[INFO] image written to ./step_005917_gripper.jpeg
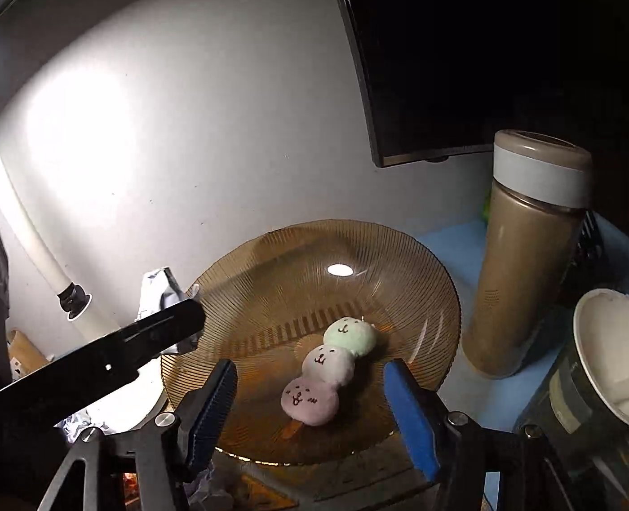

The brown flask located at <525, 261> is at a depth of 137 mm.
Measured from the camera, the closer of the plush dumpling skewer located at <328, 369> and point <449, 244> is the plush dumpling skewer located at <328, 369>.
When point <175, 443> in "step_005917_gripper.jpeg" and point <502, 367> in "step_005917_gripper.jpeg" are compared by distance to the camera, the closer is point <175, 443> in "step_005917_gripper.jpeg".
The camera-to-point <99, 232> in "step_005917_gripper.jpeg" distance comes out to 270 mm.
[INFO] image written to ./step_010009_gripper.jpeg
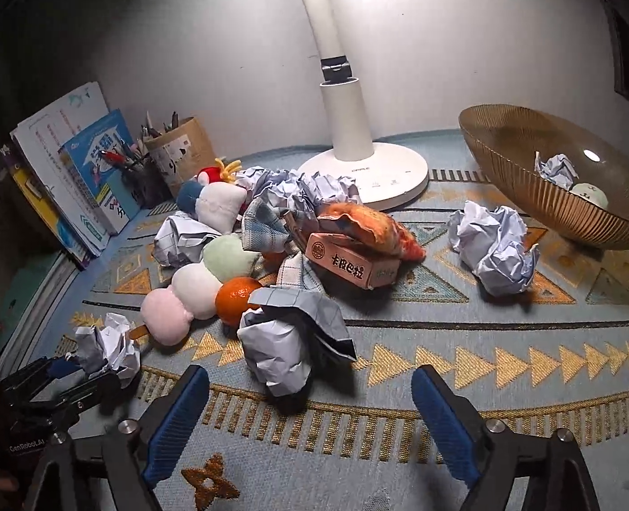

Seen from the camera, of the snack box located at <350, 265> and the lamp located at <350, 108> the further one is the lamp.
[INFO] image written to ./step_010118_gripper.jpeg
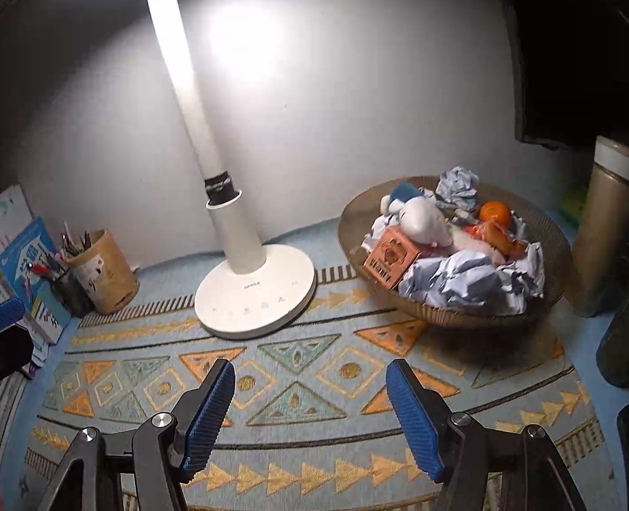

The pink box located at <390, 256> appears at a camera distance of 272 mm.
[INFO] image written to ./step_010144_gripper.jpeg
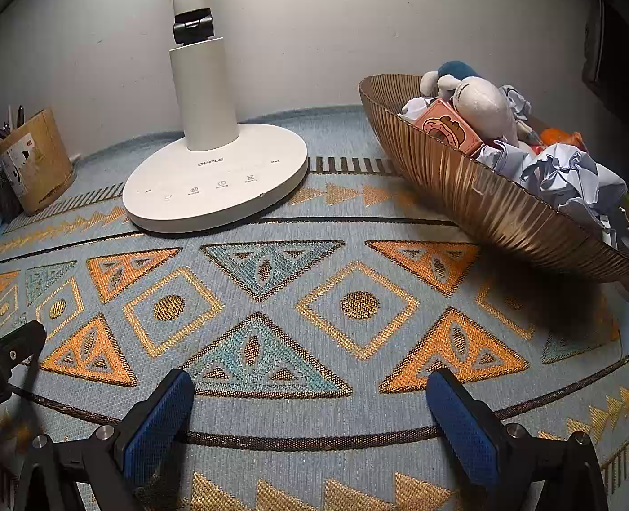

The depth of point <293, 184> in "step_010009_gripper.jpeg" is 272 mm.
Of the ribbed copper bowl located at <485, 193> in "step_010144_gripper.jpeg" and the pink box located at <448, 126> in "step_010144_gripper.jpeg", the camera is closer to the ribbed copper bowl.
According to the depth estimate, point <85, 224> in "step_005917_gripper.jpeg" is 259 mm from the camera.
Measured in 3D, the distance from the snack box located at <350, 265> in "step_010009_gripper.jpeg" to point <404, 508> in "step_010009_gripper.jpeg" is 150 mm.
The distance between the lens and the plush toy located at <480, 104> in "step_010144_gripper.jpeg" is 125 mm.
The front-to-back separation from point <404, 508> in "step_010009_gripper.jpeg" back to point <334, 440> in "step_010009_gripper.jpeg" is 38 mm.
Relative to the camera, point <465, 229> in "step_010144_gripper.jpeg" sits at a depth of 148 mm.
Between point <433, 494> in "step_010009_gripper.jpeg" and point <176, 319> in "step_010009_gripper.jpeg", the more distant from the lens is point <176, 319> in "step_010009_gripper.jpeg".
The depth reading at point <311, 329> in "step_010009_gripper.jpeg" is 144 mm.
